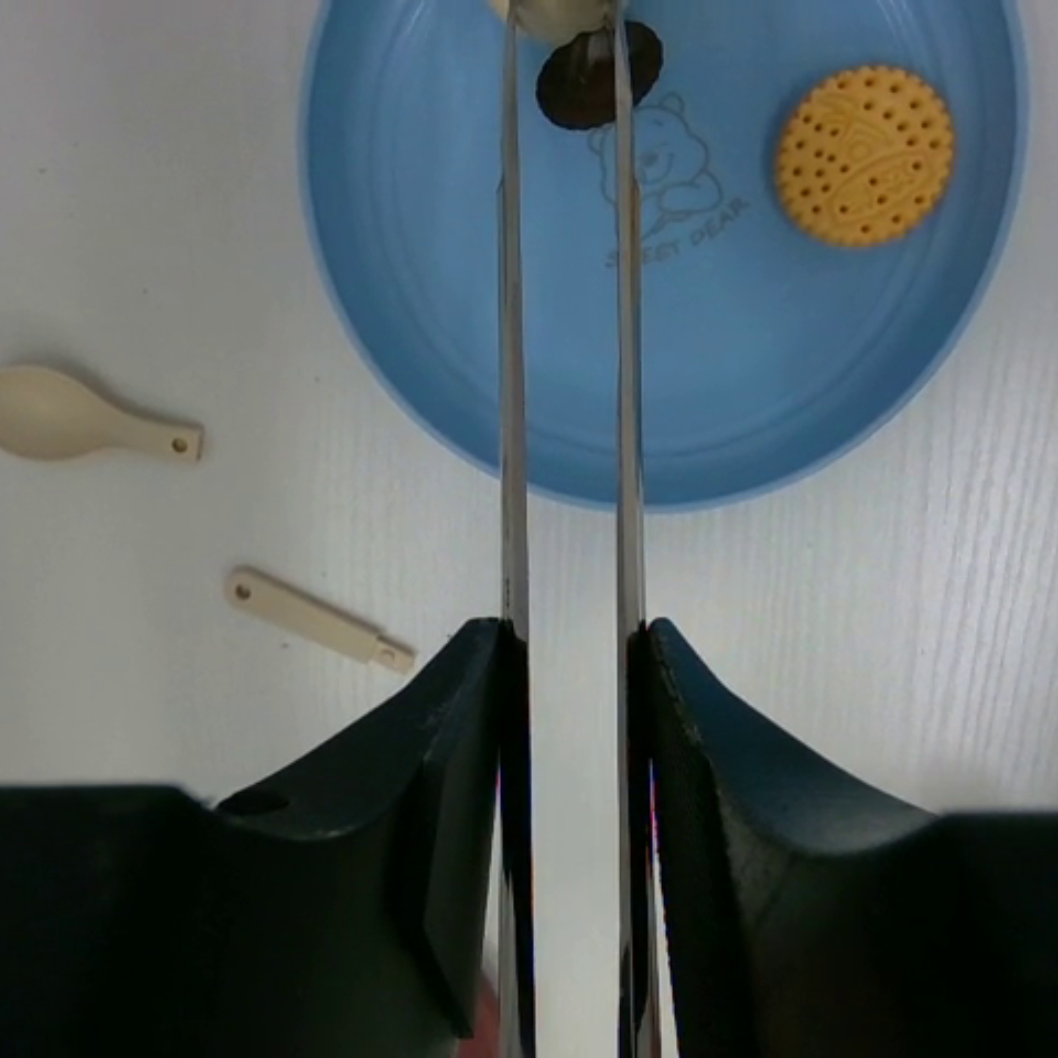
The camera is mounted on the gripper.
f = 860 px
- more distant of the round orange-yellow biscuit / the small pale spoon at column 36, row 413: the small pale spoon
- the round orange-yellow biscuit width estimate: 5cm
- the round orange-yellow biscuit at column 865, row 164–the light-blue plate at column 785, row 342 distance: 5cm
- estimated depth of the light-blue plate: 26cm
